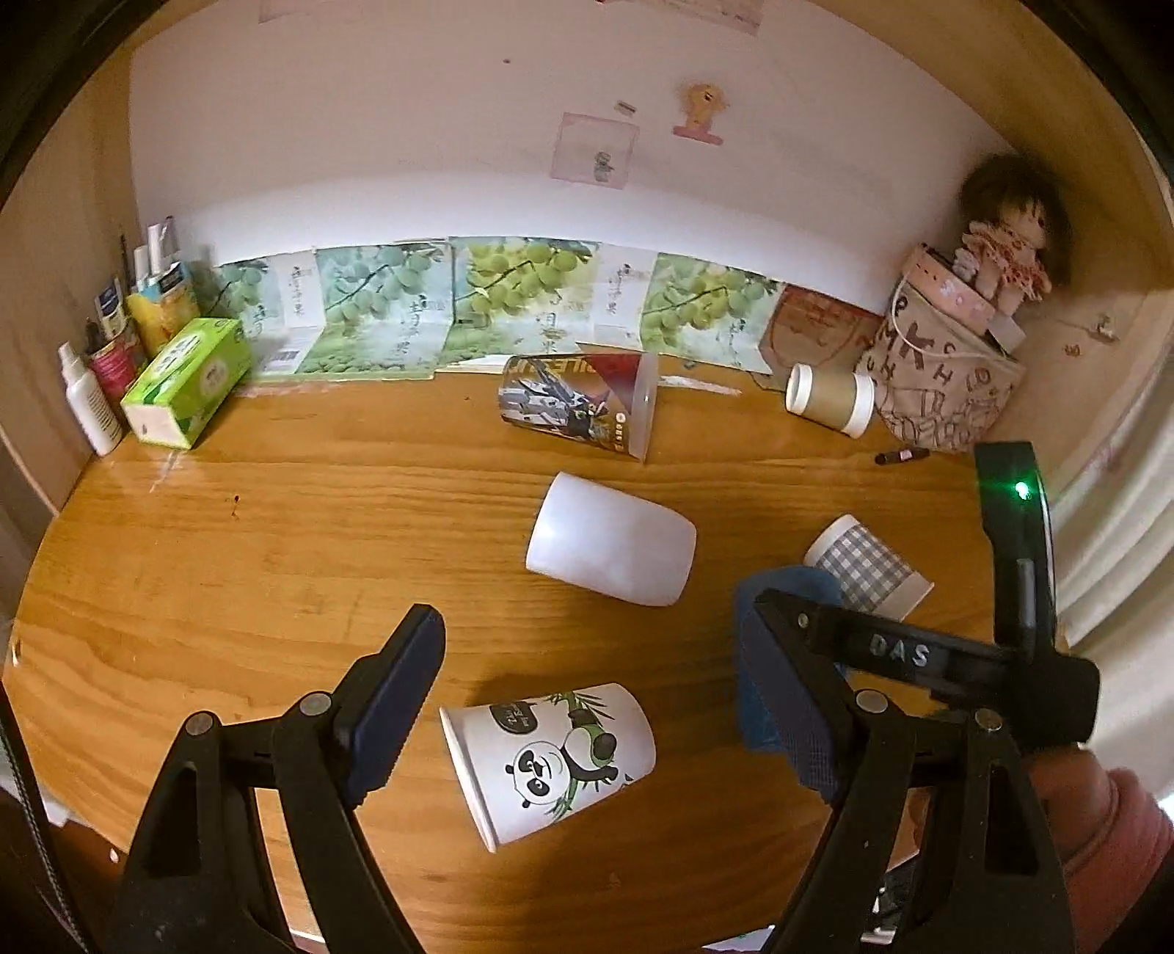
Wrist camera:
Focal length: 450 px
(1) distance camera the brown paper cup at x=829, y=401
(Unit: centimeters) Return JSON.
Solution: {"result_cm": 39.9}
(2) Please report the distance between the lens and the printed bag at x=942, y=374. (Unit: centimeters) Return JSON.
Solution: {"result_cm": 37.8}
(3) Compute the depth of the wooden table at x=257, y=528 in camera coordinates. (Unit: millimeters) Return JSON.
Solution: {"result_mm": 261}
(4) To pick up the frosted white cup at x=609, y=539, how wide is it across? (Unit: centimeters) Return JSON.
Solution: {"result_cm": 5.9}
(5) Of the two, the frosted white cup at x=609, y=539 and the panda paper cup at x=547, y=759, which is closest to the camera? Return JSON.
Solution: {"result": "panda paper cup"}
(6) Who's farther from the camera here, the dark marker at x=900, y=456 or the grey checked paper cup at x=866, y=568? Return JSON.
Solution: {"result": "dark marker"}
